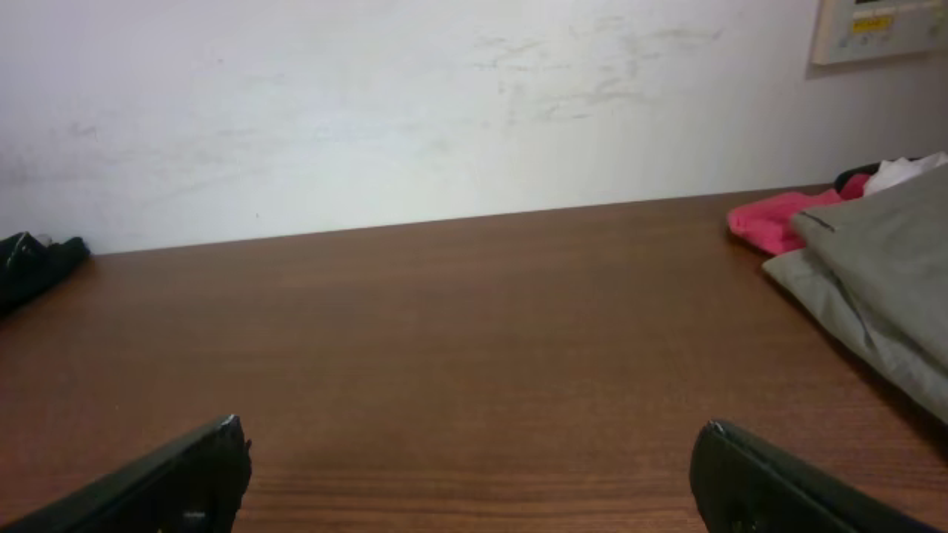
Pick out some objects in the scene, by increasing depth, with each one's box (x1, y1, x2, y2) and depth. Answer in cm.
1. gray cloth: [764, 166, 948, 423]; 34.6 cm
2. red cloth: [727, 190, 844, 255]; 47.7 cm
3. white cloth: [864, 152, 948, 195]; 48.7 cm
4. red cloth: [840, 173, 871, 200]; 51.9 cm
5. black cloth: [0, 232, 89, 314]; 60.3 cm

